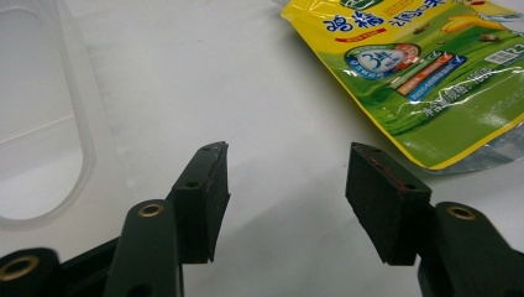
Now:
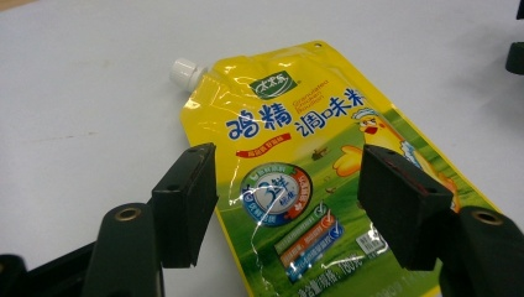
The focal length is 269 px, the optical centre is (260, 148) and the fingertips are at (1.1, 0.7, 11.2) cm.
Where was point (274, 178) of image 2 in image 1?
[376, 52]
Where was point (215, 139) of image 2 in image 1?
[316, 30]
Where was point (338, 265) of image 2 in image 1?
[467, 79]
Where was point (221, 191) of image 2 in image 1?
[326, 59]
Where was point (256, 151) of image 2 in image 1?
[354, 39]
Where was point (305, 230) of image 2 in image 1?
[421, 69]
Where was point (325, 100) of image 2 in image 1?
[419, 1]
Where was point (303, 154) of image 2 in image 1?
[402, 35]
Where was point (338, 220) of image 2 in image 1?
[457, 54]
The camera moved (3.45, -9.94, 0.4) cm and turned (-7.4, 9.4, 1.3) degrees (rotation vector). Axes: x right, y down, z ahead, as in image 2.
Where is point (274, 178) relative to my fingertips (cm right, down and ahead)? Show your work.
Match in image 1: (376, 52)
Lens distortion: small
Corrected for the turn = (376, 52) rotated by (7.4, -9.4, -1.3) degrees = (329, 15)
Disparity in y = 15 - 178 = -163 px
Pixels from centre = 15 - 148 = -133 px
Depth = (focal length * move down - pixels from centre * move ahead) / disparity = (269 * (-9.94) - (-133) * 0.4) / (-163) = (-2673.86 - (-53.2)) / (-163) = -2620.66 / (-163) = 16.1 cm
Right of the camera = (x - centre x) * depth / focal length = (274 - 260) * 16.1 / 269 = 0.8 cm
Down from the camera = (y - centre y) * depth / focal length = (178 - 148) * 16.1 / 269 = 1.8 cm
From the fingertips = (right, down, depth) - fingertips = (0.8, 1.8, 16.1) - (1.1, 0.7, 11.2) = (-0.3, 1.1, 4.9) cm
Between the fingers? no
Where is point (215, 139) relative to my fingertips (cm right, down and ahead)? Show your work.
Match in image 1: (316, 30)
Lens distortion: small
Corrected for the turn = (316, 30) rotated by (7.4, -9.4, -1.3) degrees = (270, -12)
Disparity in y = -12 - 139 = -151 px
Pixels from centre = -12 - 148 = -160 px
Depth = (focal length * move down - pixels from centre * move ahead) / disparity = (269 * (-9.94) - (-160) * 0.4) / (-151) = (-2673.86 - (-64)) / (-151) = -2609.86 / (-151) = 17.3 cm
Right of the camera = (x - centre x) * depth / focal length = (215 - 260) * 17.3 / 269 = -2.9 cm
Down from the camera = (y - centre y) * depth / focal length = (139 - 148) * 17.3 / 269 = -0.6 cm
From the fingertips = (right, down, depth) - fingertips = (-2.9, -0.6, 17.3) - (1.1, 0.7, 11.2) = (-4.0, -1.3, 6.1) cm
Between the fingers? no
